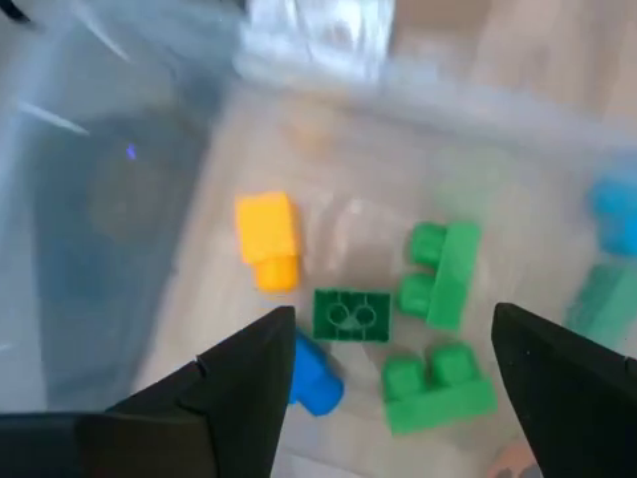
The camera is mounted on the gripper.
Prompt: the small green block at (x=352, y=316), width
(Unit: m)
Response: 0.029 meters

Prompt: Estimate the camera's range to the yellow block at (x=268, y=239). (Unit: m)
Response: 0.253 meters

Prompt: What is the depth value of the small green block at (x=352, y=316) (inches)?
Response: 9.7 inches

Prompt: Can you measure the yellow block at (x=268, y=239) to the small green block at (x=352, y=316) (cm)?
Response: 6.6 centimeters

